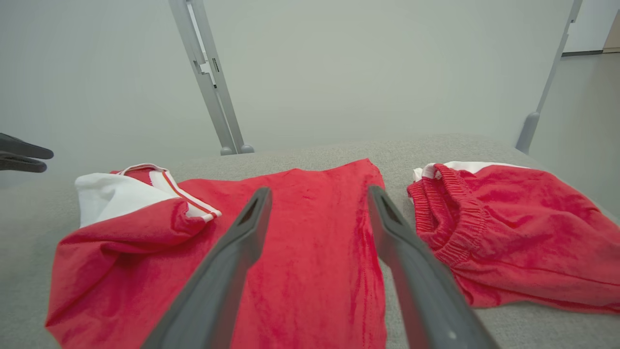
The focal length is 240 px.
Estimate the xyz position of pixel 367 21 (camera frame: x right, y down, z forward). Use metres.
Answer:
(0.151, -0.392, 0.603)

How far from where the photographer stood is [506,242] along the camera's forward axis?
6.52 inches

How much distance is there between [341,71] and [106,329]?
687mm

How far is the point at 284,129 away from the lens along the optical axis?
762 mm

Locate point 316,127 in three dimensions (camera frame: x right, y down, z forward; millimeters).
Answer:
(24, -148, 759)

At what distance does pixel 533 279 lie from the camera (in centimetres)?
16.0

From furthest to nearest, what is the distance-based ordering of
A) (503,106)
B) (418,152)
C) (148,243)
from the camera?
(503,106)
(418,152)
(148,243)

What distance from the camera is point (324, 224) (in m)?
0.252

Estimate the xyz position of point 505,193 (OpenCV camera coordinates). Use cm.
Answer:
(19.6, 2.0, 23.1)

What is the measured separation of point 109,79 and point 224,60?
344 mm

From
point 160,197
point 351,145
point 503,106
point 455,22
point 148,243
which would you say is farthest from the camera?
point 503,106

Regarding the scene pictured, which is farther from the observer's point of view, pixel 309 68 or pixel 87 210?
pixel 309 68

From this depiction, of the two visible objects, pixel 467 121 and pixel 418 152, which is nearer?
pixel 418 152

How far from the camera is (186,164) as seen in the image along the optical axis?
43.9 centimetres

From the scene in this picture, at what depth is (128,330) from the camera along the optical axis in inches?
6.92

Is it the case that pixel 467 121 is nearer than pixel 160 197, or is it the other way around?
pixel 160 197

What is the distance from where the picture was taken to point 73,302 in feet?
0.564

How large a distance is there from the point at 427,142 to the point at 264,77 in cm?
47.7

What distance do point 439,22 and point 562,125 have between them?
603 millimetres

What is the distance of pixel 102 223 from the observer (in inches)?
7.96

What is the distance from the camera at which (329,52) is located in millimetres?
641

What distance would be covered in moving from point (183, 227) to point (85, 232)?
0.077 metres

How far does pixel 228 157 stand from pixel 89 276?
0.939 ft
